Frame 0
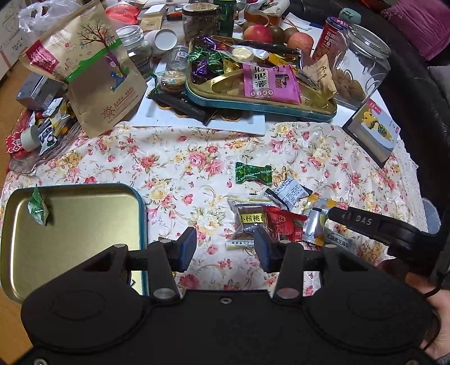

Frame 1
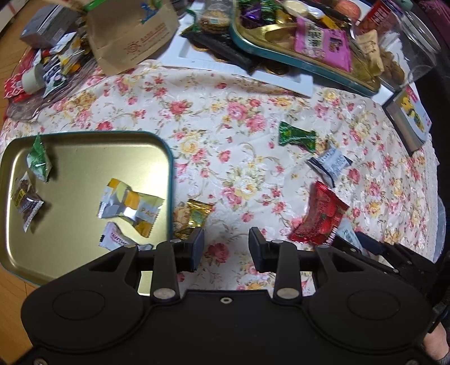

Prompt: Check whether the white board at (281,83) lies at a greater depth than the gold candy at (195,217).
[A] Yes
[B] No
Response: A

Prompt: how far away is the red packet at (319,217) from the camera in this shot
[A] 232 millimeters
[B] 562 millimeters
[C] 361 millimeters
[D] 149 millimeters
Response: A

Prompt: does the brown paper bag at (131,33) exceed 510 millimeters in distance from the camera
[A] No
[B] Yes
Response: A

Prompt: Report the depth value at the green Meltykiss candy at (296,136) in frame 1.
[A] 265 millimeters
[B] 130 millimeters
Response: A

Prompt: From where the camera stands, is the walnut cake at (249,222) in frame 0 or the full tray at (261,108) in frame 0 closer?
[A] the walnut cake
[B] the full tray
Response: A

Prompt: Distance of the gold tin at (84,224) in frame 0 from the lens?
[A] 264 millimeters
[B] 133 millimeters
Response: A

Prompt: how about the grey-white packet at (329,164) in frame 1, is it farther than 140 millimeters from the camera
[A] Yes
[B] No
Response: A

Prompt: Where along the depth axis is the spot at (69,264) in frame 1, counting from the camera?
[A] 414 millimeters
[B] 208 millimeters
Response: B

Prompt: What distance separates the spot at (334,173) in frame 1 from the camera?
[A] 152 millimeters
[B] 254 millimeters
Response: B

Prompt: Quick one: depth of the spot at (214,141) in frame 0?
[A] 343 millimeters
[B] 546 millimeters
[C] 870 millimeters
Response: A

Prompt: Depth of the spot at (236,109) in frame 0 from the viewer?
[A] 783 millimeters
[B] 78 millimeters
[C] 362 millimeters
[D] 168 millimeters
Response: C

